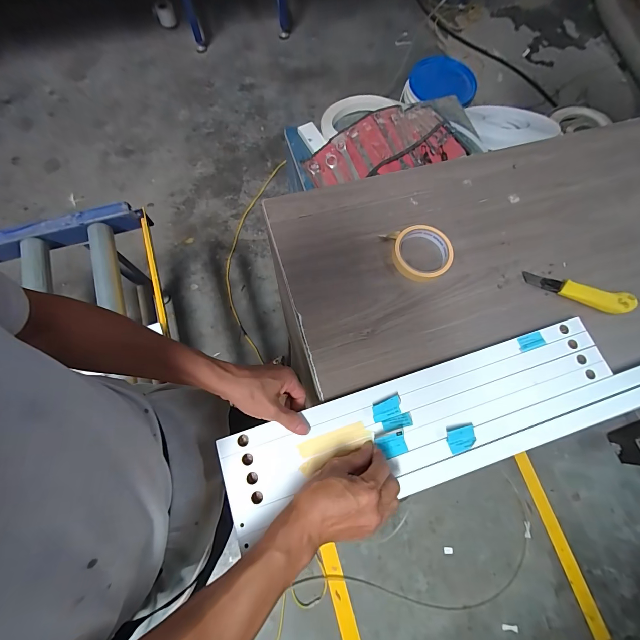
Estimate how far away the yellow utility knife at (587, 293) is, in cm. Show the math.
Edges: (524, 281), (638, 306)
Real size across the view ~ 18.9 cm
Size in pixels = sqrt((638 - 524)**2 + (306 - 281)**2) = 117 px
Focal length ~ 310 px
Distance = focal length * real size / size in pixels = 310 * 18.9 / 117 = 50.1 cm
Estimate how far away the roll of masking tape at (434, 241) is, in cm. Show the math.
Edges: (392, 261), (451, 243)
Real size across the view ~ 10.1 cm
Size in pixels = sqrt((451 - 392)**2 + (261 - 243)**2) = 62 px
Distance = focal length * real size / size in pixels = 310 * 10.1 / 62 = 50.5 cm
